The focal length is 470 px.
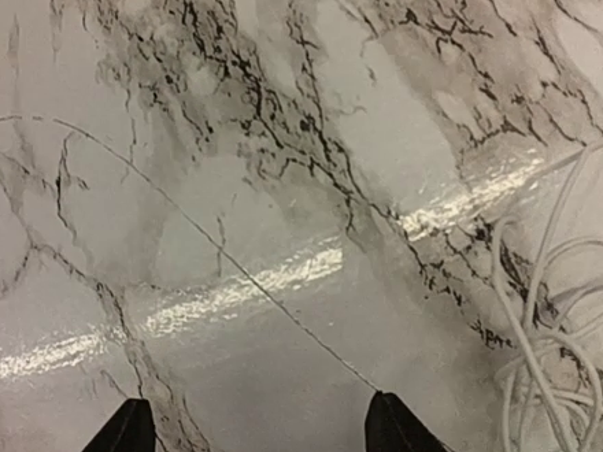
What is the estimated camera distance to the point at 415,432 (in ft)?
0.27

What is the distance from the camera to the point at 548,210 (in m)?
0.12

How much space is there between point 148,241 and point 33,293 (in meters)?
0.05

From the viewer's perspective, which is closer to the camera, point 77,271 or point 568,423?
point 568,423

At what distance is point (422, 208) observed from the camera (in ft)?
0.40

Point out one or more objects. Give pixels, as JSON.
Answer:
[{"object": "white cable", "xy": [543, 337]}]

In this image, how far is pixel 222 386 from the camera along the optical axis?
0.13m

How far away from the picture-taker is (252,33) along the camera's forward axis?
13.1 cm

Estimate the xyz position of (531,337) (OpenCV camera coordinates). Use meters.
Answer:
(0.061, 0.030, 0.114)

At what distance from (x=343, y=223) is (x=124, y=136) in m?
0.07

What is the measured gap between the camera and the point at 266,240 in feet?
0.41

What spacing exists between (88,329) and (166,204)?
4.7 cm

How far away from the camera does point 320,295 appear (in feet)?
0.41

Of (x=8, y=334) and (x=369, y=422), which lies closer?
(x=369, y=422)

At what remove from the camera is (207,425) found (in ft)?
0.41

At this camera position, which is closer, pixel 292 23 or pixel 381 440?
pixel 381 440

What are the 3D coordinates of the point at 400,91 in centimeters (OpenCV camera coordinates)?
(2.8, -3.6, 12.3)

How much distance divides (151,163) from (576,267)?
0.12 m
